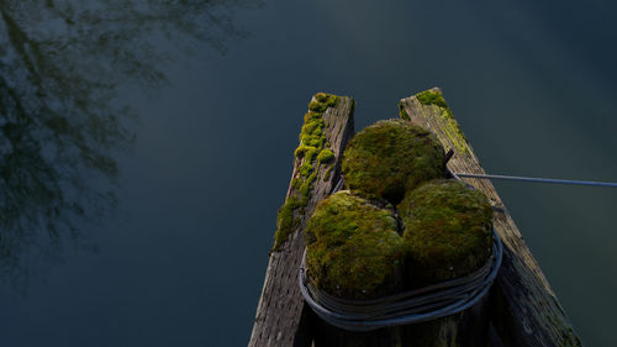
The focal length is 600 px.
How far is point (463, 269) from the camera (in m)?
1.892
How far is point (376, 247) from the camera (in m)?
1.874
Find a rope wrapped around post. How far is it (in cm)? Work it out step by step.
Location: (405, 300)
Opposite edges: (314, 310), (494, 280)
Apparent span = sqrt((494 - 314)^2 + (310 - 280)^2) = 182 px
Physical span ≈ 57.0 cm
Distance = focal length * physical span / apparent span = 600 * 57.0 / 182 = 187.9 cm
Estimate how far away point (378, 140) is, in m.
2.282
